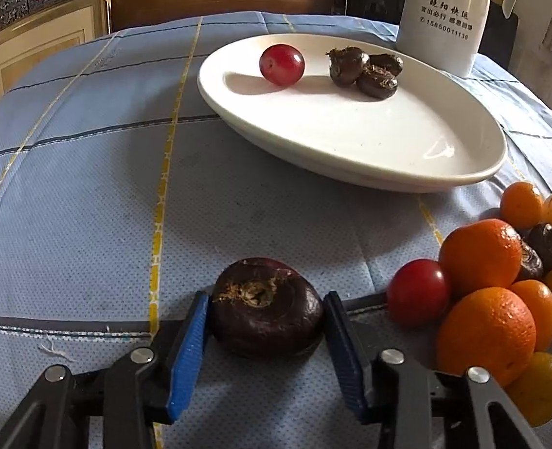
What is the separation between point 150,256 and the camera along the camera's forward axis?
14.1cm

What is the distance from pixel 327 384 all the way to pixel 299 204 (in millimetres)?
98

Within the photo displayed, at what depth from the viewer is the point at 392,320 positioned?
12.7 cm

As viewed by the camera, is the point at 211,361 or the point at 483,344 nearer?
the point at 483,344

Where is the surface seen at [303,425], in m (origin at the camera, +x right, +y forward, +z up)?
(0.011, 0.096, -0.077)

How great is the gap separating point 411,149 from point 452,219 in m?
0.065

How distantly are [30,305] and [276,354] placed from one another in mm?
130

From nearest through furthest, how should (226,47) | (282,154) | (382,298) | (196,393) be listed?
(196,393)
(382,298)
(282,154)
(226,47)

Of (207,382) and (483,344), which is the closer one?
(483,344)

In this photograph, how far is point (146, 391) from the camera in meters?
0.064

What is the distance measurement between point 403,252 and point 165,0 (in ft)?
3.709

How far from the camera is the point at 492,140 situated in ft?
0.613

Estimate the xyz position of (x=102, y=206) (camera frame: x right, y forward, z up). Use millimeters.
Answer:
(-105, 159, 11)

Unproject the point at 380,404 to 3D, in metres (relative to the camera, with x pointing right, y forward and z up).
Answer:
(0.027, 0.063, -0.046)

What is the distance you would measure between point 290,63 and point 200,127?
0.095 metres

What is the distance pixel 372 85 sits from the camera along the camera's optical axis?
0.788 ft

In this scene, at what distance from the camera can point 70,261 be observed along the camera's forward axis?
0.133 metres

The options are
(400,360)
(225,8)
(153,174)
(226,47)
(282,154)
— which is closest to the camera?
(400,360)

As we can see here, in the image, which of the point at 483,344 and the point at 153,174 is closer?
the point at 483,344

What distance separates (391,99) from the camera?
0.839ft

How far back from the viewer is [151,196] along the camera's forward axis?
0.167m

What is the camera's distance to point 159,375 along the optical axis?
71 mm

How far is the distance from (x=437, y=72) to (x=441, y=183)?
0.698 ft
